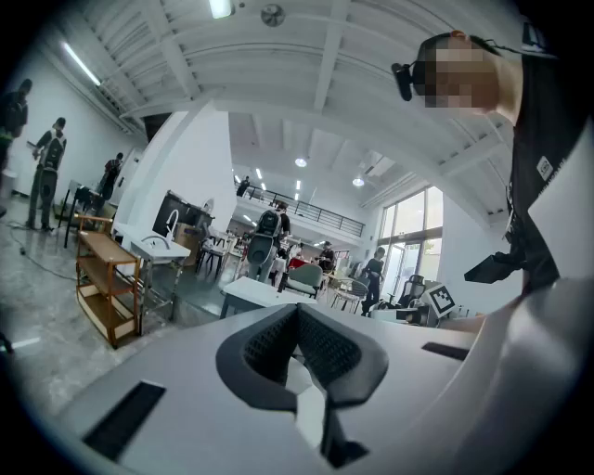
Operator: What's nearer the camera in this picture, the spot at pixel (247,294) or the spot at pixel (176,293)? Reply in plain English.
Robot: Closer: the spot at pixel (247,294)
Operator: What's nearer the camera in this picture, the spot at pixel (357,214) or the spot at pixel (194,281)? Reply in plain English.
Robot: Closer: the spot at pixel (194,281)
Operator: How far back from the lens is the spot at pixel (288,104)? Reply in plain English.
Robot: About 1.37 metres from the camera.
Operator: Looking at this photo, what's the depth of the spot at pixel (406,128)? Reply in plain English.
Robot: 1.35 metres or so.
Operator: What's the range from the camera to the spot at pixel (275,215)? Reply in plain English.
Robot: It's 1.85 metres away.
